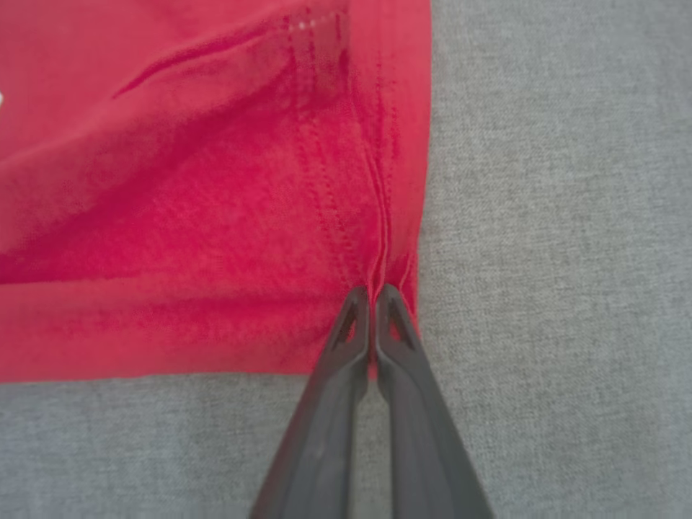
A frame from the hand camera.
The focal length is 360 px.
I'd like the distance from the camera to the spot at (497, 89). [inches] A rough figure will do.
~5 in
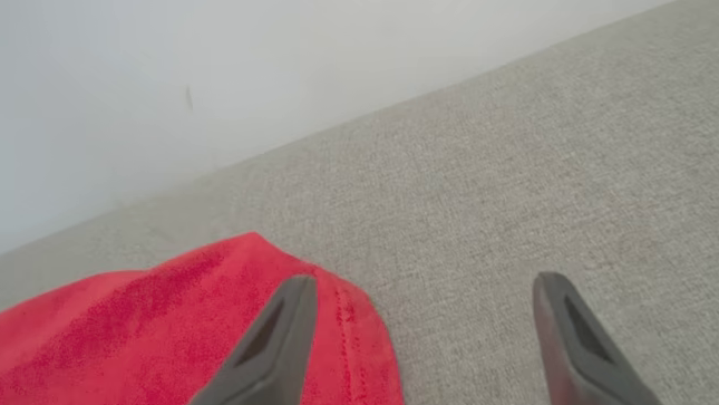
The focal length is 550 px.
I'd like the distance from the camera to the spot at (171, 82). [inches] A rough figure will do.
~20 in
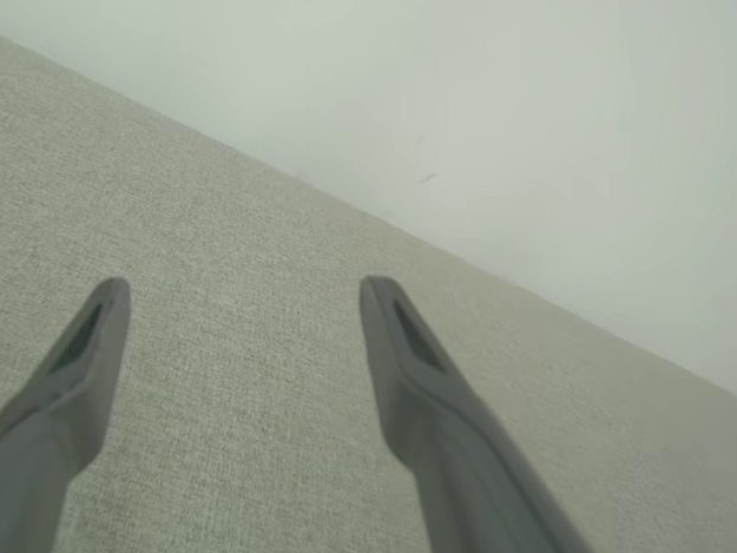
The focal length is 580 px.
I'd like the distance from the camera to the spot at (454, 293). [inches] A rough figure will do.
~17 in
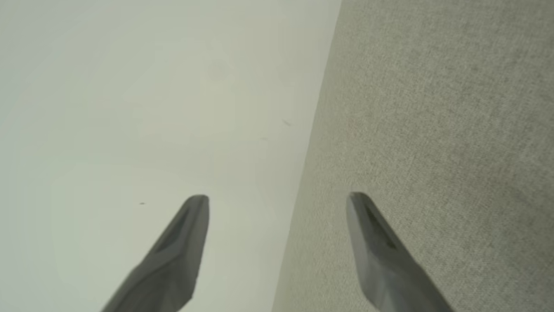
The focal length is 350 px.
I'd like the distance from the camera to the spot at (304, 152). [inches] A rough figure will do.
~26 in
